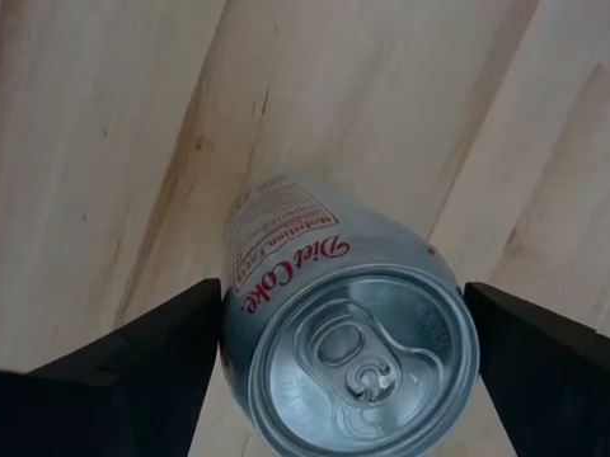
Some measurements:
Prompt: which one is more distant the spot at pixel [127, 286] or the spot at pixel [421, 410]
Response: I'd go with the spot at pixel [127, 286].

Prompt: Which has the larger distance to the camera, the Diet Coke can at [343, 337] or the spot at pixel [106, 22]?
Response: The spot at pixel [106, 22] is further.

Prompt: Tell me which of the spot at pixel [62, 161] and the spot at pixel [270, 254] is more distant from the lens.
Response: That's the spot at pixel [62, 161].

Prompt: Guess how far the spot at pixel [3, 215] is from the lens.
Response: Close to 0.177 meters.

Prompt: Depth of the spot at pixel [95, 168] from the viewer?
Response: That's 0.177 meters.

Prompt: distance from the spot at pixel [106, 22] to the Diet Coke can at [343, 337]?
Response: Roughly 0.154 meters.

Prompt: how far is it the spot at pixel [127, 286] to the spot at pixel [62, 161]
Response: approx 0.061 meters

